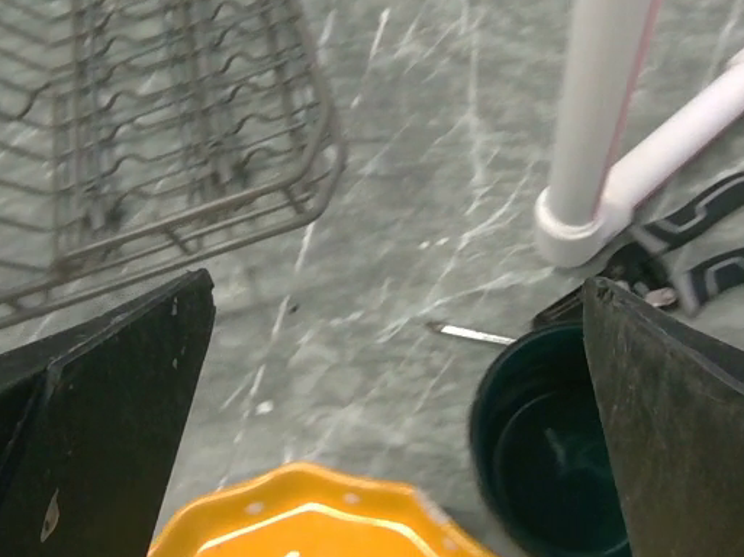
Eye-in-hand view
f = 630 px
Q1. From the camera's point of view, which way should the gripper move to reach the dark teal mug, right or left?
A1. Right

Q2. If an object at the centre and the dark teal mug were listed from right to left, would the dark teal mug be listed before or after the centre object?
A2. Before

